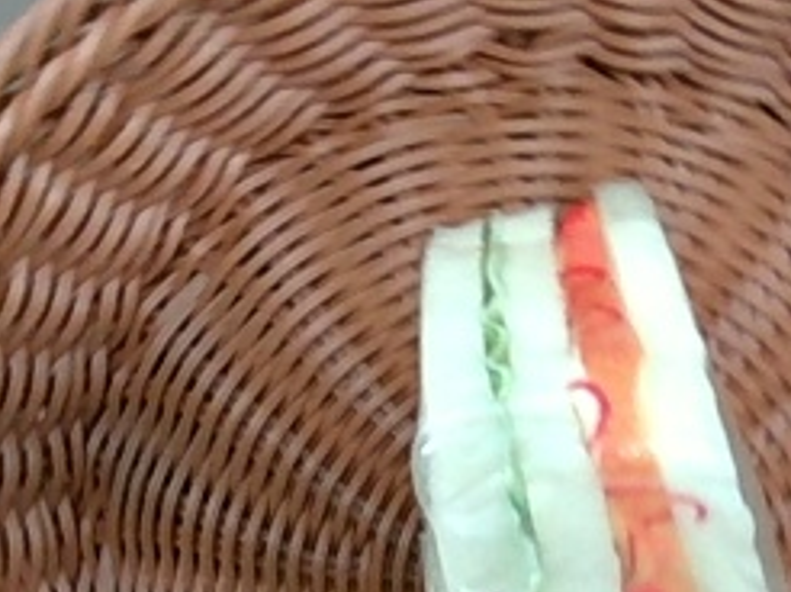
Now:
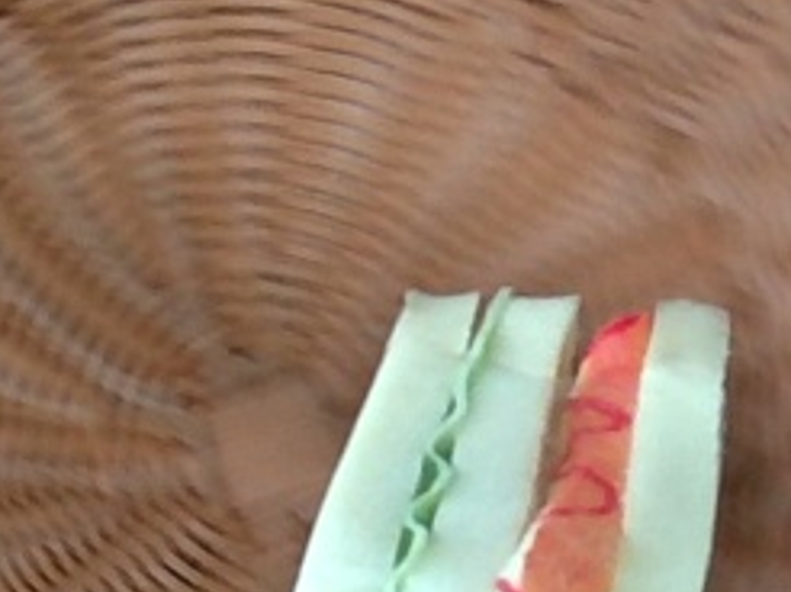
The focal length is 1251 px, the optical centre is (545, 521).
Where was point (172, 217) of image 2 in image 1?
hidden
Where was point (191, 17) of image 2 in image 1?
[473, 163]
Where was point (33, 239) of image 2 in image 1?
[297, 385]
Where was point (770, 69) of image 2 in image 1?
out of view
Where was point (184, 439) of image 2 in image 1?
out of view
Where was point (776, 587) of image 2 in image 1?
out of view
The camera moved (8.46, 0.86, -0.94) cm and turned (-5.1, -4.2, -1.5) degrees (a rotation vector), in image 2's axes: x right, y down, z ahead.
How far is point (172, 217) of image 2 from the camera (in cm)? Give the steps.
In image 1: hidden, so can't triangulate
Depth: about 28.6 cm
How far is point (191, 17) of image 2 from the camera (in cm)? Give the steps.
In image 1: (473, 163)
Lens distortion: small
With the camera's turn undone = (473, 163) rotated by (5.1, 4.2, 1.5) degrees = (575, 39)
Parallax in x = 575 - 191 = 384 px
Pixels from centre = 575 - 545 = 30 px
Depth = (focal length * move right - pixels from centre * move ahead) / parallax = (1251 * 8.46 - 30 * (-0.94)) / 384 = (10583.46 - (-28.2)) / 384 = 10611.66 / 384 = 27.6 cm
